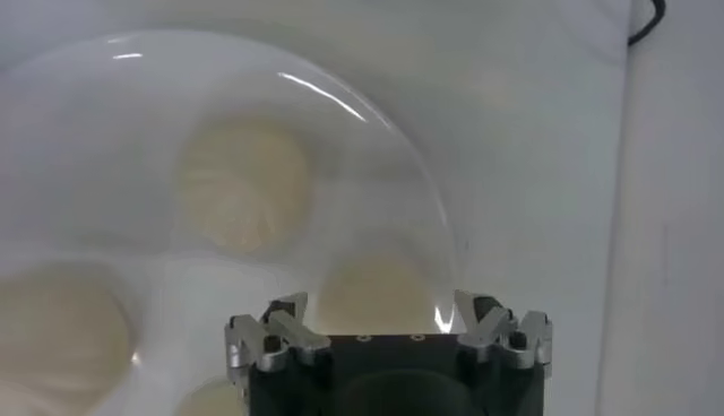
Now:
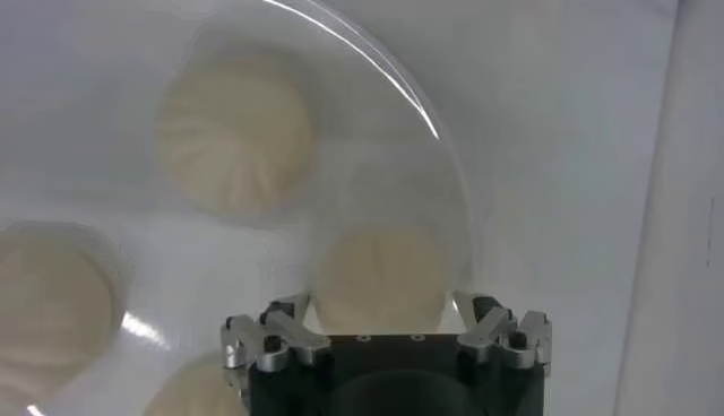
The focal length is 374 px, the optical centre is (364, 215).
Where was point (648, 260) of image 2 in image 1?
[610, 273]
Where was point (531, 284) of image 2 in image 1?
[504, 297]
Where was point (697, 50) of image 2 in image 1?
[639, 87]
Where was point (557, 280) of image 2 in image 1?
[528, 293]
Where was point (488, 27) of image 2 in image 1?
[456, 70]
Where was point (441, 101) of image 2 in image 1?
[417, 134]
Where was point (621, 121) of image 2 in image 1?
[578, 149]
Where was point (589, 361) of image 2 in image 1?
[562, 368]
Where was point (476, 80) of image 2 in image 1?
[448, 116]
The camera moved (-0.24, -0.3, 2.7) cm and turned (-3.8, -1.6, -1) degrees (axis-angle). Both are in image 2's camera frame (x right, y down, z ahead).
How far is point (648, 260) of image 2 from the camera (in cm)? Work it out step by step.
Match in image 1: (610, 273)
Lens distortion: small
Without the rotation = (610, 273) rotated by (3.8, 1.6, 1) degrees = (622, 253)
Disparity in x = 622 - 648 = -26 px
Pixels from centre = 622 - 364 = 258 px
Depth = (focal length * move right - pixels from centre * move ahead) / disparity = (374 * (-0.24) - 258 * 2.7) / (-26) = (-89.76 - 696.6) / (-26) = -786.36 / (-26) = 30.2 cm
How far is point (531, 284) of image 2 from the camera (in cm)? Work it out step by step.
Match in image 1: (504, 297)
Lens distortion: small
Without the rotation = (504, 297) rotated by (3.8, 1.6, 1) degrees = (513, 275)
Disparity in x = 513 - 531 = -18 px
Pixels from centre = 513 - 364 = 149 px
Depth = (focal length * move right - pixels from centre * move ahead) / disparity = (374 * (-0.24) - 149 * 2.7) / (-18) = (-89.76 - 402.3) / (-18) = -492.06 / (-18) = 27.3 cm
